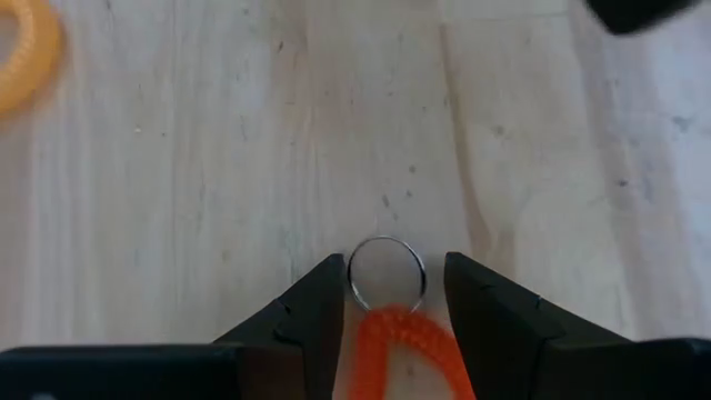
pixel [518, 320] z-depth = 65 millimetres.
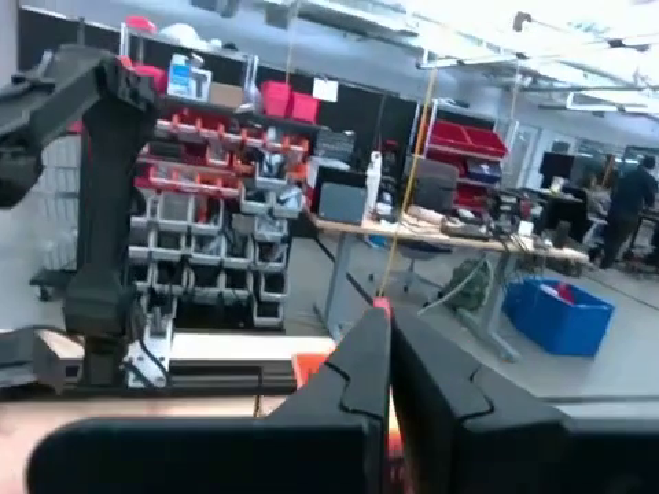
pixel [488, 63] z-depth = 4909 millimetres.
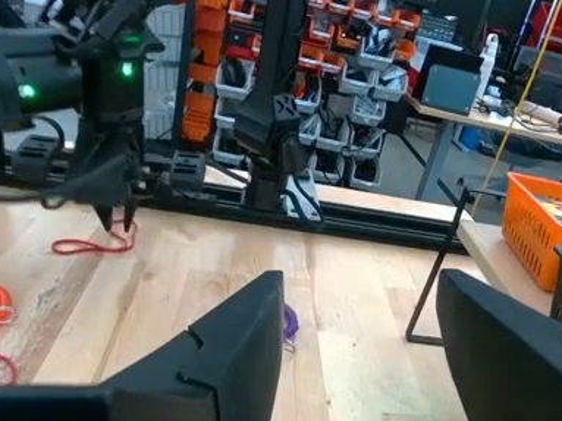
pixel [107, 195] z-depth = 438 millimetres.
